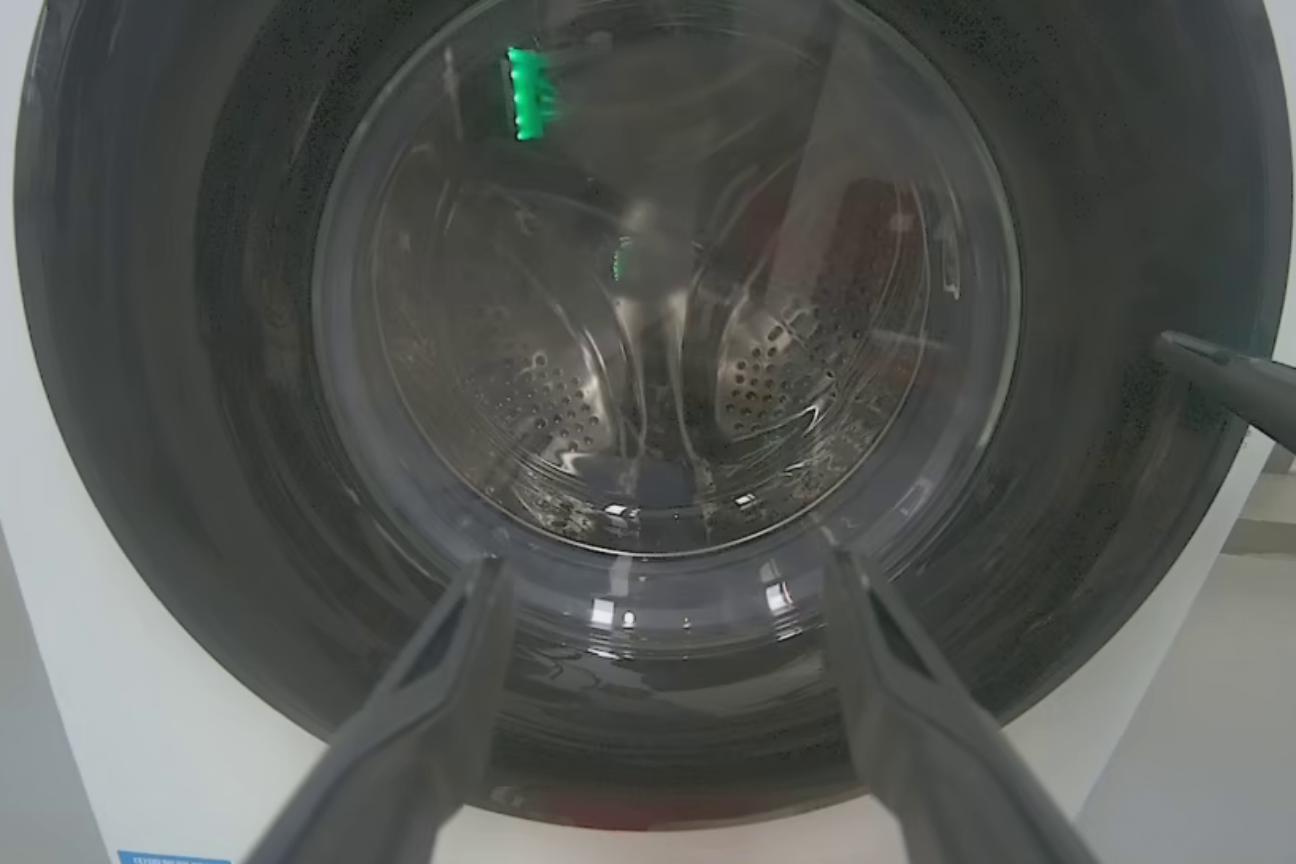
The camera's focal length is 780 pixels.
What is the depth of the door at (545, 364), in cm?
30.8
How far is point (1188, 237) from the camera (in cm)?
28.6
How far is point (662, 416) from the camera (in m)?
0.39
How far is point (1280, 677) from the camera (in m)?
1.05
